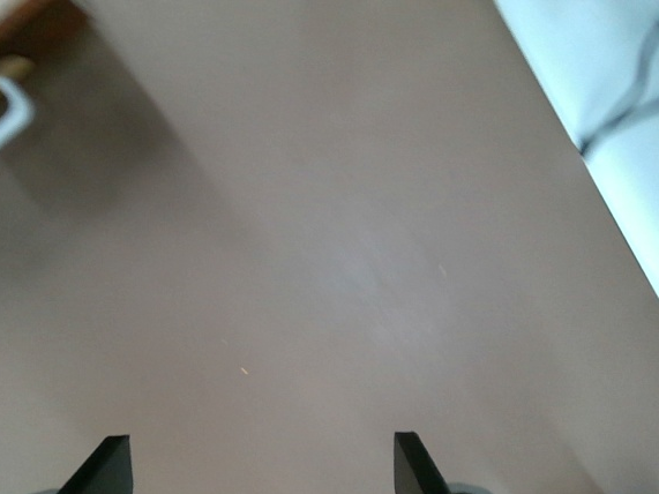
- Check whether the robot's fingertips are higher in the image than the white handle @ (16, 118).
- no
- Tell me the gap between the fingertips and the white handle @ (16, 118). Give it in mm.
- 329 mm
